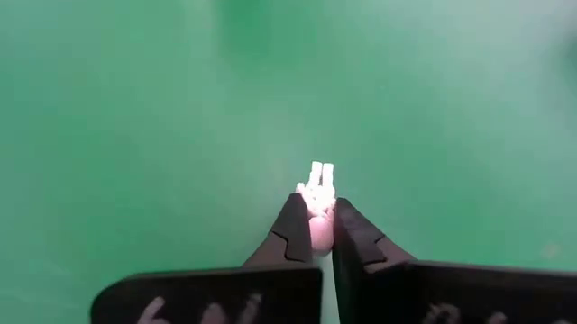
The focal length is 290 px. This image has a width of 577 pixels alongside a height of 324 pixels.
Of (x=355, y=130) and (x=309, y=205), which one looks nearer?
(x=309, y=205)

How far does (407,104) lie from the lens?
0.566 feet

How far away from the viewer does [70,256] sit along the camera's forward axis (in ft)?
0.360

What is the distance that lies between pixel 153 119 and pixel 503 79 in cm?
22.3

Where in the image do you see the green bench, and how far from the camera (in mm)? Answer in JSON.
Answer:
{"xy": [135, 107], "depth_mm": 145}

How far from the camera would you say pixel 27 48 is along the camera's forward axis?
152 millimetres

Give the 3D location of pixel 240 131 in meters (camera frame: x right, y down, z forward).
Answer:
(-0.025, -0.016, 0.147)

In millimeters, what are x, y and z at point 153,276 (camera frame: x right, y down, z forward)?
(-17, 14, 35)

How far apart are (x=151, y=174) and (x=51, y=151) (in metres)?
0.045

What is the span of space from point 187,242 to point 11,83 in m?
0.121

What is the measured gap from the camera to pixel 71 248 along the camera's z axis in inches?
4.37

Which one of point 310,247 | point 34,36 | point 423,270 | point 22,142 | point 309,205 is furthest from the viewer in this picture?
point 34,36

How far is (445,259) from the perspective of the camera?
12.9 cm

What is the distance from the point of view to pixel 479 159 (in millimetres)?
160

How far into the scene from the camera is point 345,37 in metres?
0.194

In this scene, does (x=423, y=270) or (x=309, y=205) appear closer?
(x=423, y=270)

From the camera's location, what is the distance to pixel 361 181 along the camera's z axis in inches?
5.65

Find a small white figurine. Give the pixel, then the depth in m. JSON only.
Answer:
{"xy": [317, 184], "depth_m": 0.119}

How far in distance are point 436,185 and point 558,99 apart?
130 mm
